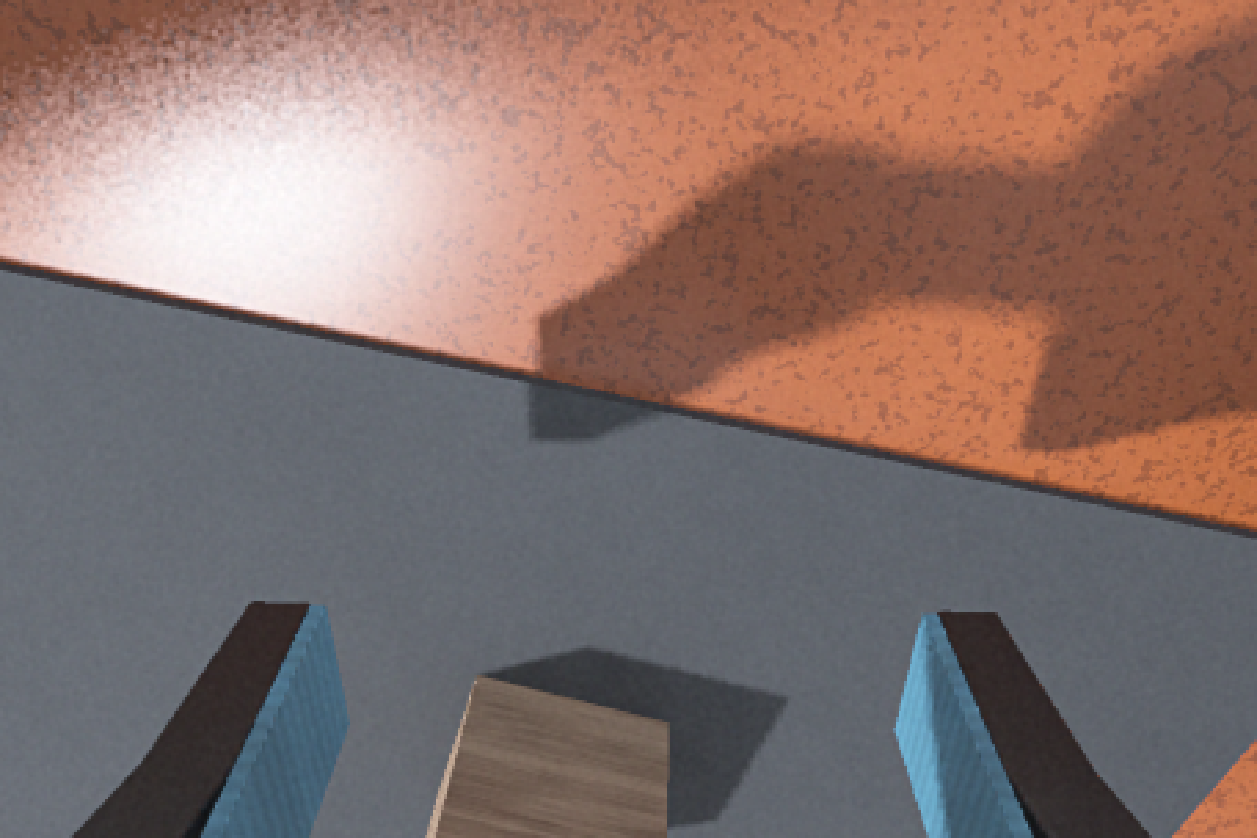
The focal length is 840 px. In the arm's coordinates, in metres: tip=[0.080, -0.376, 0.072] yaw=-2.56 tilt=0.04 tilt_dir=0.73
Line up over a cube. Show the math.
Cube: at (549, 792)
Spot straight below the gripper: (638, 457)
Error right in the picture ≈ -0.016 m
Error up in the picture ≈ -0.066 m
Picture right, in the arm's axes = (cos(yaw), sin(yaw)) = (cos(-2.56), sin(-2.56)) = (-0.836, -0.549)
Picture up, in the arm's axes = (-sin(yaw), cos(yaw)) = (0.549, -0.836)
Move = error right × picture right + error up × picture up = -0.016 × (-0.836, -0.549) + (-0.066) × (0.549, -0.836) = (-0.023, 0.064) m
Target = tip + move = (0.080, -0.376) + (-0.023, 0.064) = (0.057, -0.312) m
Distance to move = √((-0.023)² + 0.064²) = 0.068 m
Already lined up (within 0.02 m)? 0.068 ≥ 0.02, so no
